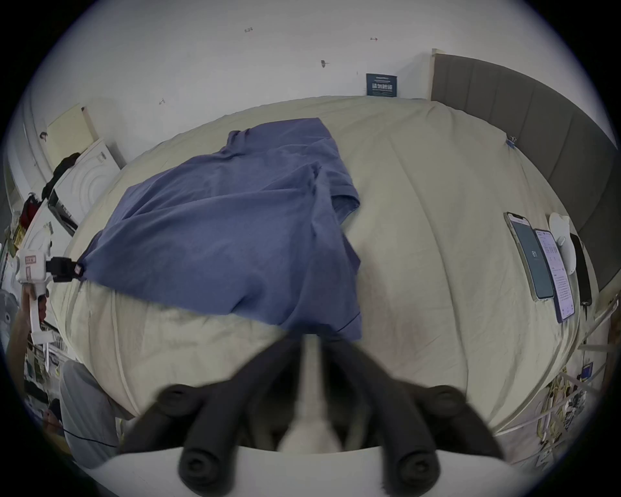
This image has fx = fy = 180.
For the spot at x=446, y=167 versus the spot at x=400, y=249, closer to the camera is the spot at x=400, y=249.
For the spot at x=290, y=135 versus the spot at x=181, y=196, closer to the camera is the spot at x=181, y=196.
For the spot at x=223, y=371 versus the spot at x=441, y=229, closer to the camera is the spot at x=223, y=371.
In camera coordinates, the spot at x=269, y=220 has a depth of 19.8 cm.
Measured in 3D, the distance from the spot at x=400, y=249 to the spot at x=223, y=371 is 20.1 cm.
